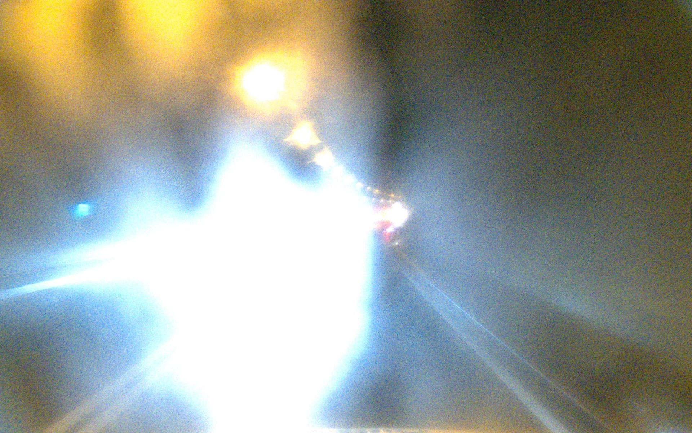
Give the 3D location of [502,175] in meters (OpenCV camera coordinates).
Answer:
(3.22, -0.75, 12.42)

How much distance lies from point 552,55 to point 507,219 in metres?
4.06

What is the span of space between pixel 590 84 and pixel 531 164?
2878 millimetres

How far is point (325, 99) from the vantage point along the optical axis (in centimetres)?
1907

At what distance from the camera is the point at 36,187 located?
13369 mm

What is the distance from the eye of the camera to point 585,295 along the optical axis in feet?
25.3

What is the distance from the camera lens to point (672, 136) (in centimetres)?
600

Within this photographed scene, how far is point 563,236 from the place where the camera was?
9.00 metres

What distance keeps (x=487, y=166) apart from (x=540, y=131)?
13.3 ft

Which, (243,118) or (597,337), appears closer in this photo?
(597,337)

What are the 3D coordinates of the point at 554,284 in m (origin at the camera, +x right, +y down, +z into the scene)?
(3.13, 1.05, 8.99)

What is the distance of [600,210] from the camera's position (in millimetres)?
7601

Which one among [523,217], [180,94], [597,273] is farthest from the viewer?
[180,94]

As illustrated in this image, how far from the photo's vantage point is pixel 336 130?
2629 centimetres

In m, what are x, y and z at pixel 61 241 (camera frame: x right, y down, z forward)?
(-7.18, 0.66, 14.41)

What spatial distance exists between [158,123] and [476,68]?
12.0 meters

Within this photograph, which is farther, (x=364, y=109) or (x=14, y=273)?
(x=364, y=109)

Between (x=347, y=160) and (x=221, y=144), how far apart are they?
44.5 feet

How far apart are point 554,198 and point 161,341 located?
20.3 ft

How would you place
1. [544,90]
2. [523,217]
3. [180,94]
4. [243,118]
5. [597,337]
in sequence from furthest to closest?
[243,118] > [180,94] > [523,217] > [544,90] > [597,337]

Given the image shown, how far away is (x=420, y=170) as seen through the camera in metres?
28.5

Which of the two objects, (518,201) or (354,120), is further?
(354,120)

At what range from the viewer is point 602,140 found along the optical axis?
7584mm
